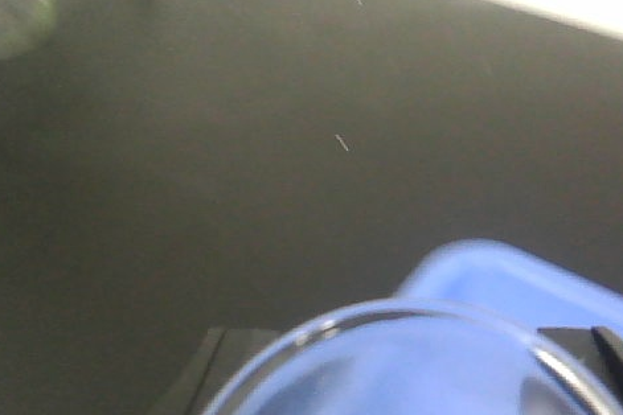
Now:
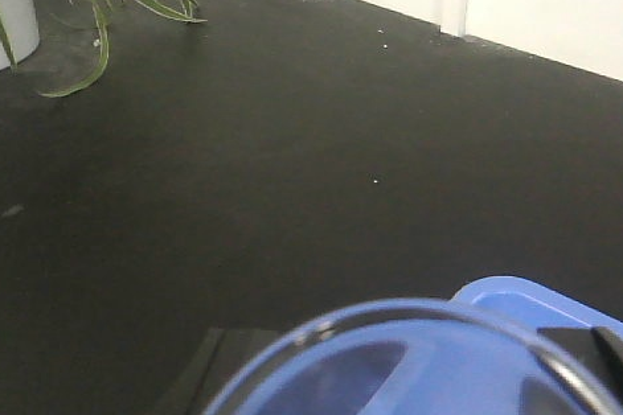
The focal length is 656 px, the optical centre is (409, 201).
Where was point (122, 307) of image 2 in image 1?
[46, 279]
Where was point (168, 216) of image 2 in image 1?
[106, 177]
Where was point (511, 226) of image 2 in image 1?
[490, 188]
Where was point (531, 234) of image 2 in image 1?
[512, 196]
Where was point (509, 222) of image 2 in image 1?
[489, 184]
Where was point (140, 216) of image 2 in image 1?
[75, 178]
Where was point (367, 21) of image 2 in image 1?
out of view
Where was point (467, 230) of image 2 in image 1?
[442, 192]
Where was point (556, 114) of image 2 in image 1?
[541, 68]
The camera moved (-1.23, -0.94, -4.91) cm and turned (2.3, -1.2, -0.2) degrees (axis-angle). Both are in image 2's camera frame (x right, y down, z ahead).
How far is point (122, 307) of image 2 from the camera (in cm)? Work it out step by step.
In image 1: (46, 279)
Lens distortion: small
Corrected for the turn = (46, 279) rotated by (-2.3, 1.2, 0.2) degrees = (61, 304)
Shift in x = 61 - 122 = -61 px
Pixels from centre = 61 - 409 = -348 px
Depth = (focal length * move right - pixels from centre * move ahead) / shift = (656 * (-1.23) - (-348) * (-4.91)) / (-61) = (-806.88 - 1708.68) / (-61) = -2515.56 / (-61) = 41.2 cm
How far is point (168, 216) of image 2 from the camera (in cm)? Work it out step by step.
In image 1: (106, 177)
Lens distortion: small
Corrected for the turn = (106, 177) rotated by (-2.3, 1.2, 0.2) degrees = (123, 202)
Shift in x = 123 - 168 = -45 px
Pixels from centre = 123 - 409 = -286 px
Depth = (focal length * move right - pixels from centre * move ahead) / shift = (656 * (-1.23) - (-286) * (-4.91)) / (-45) = (-806.88 - 1404.26) / (-45) = -2211.14 / (-45) = 49.1 cm
